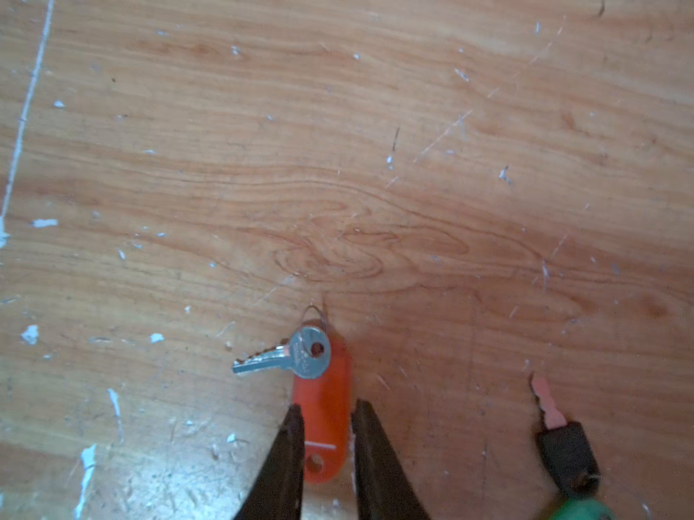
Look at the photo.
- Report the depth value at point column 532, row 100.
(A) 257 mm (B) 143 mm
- (B)
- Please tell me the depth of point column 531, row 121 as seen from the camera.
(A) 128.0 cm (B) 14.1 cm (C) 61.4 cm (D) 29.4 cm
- (B)
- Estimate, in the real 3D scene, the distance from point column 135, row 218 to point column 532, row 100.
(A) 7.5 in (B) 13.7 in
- (A)
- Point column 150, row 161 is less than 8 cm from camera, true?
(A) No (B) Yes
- (A)
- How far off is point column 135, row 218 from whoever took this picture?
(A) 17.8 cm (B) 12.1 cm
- (B)
